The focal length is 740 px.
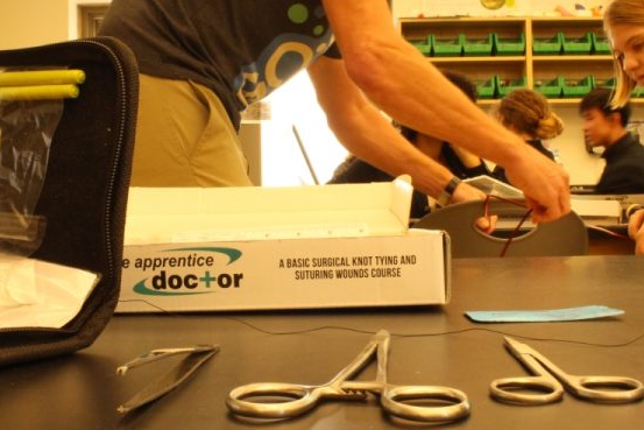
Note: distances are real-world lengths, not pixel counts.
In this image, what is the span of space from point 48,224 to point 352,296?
0.84 feet

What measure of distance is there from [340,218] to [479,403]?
0.38m

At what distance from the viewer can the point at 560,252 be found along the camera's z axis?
57.2 inches

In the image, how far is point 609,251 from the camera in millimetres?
2251

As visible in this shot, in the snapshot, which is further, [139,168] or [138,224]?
[139,168]

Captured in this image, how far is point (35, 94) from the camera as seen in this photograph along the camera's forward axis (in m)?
0.47

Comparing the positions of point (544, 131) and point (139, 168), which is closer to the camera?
point (139, 168)

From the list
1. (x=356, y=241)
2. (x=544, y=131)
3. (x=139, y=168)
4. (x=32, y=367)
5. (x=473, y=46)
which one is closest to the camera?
(x=32, y=367)

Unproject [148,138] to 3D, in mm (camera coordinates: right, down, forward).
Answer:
(-242, -108, 1037)

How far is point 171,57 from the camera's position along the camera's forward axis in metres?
1.07

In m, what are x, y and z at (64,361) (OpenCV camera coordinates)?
(-0.14, 0.08, 0.41)

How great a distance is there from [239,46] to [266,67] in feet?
0.26

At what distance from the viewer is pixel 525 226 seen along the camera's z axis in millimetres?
1747

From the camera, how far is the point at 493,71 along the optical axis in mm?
4484

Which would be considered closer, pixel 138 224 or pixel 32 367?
pixel 32 367

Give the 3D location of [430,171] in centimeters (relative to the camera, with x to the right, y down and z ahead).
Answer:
(20, -8, 135)

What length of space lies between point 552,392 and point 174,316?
363 millimetres

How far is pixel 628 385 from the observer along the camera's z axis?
330 millimetres

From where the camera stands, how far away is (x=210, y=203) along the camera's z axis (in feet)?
2.39

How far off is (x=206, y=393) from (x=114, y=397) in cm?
4

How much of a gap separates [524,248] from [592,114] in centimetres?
225

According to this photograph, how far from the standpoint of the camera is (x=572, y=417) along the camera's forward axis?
285mm

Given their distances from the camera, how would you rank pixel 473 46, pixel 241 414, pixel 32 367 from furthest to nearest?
pixel 473 46 → pixel 32 367 → pixel 241 414
